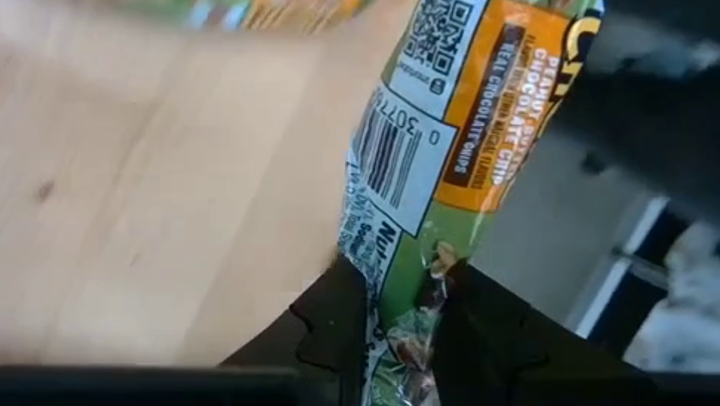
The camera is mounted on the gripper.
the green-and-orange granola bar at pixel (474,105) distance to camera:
7.5 centimetres.
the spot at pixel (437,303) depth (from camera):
7.9 centimetres.
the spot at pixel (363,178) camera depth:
8.8 centimetres.
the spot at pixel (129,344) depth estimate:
17.9 centimetres.
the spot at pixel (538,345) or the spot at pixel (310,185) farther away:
The spot at pixel (310,185).
